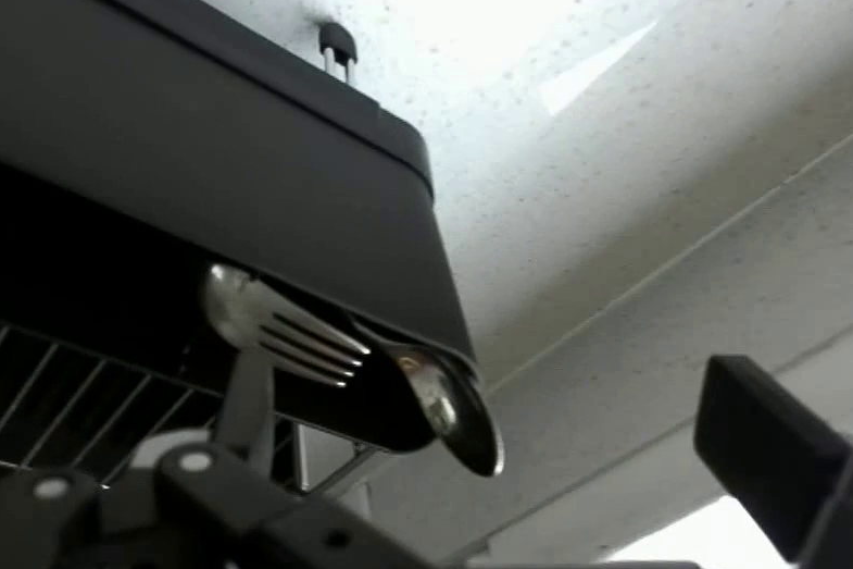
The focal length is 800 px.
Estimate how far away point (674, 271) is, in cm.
51.7
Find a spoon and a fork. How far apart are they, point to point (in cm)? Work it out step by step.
Spoon: pixel (449, 407), depth: about 27.5 cm
Fork: pixel (296, 336), depth: about 24.4 cm
Offset across the image: about 5.8 cm
Depth offset = 27.5 - 24.4 = 3.1 cm
Straight-line distance = sqrt(offset across the image^2 + depth offset^2) = sqrt(5.8^2 + 3.1^2) = 6.6 cm
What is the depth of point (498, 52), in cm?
40.1
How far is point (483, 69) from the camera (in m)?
0.406
